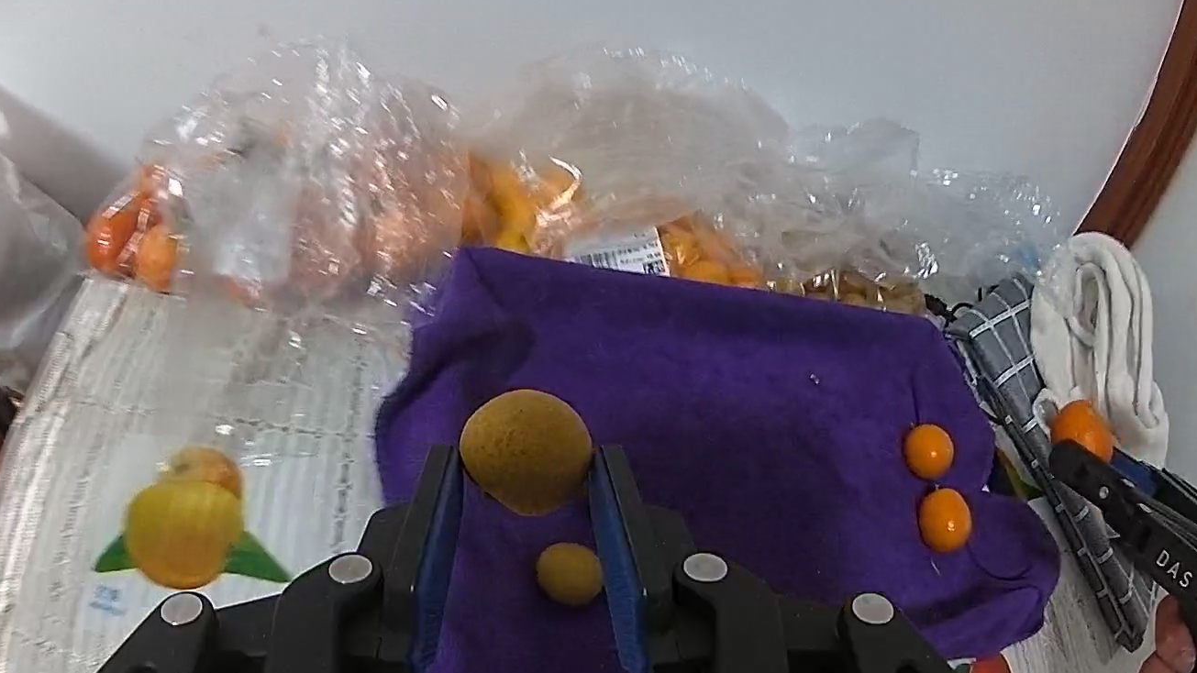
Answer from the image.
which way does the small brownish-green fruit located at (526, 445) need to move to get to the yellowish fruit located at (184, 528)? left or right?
Left.
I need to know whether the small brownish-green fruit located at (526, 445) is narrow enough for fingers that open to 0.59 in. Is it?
No.
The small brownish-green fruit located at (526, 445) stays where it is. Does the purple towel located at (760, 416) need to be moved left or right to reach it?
Left.
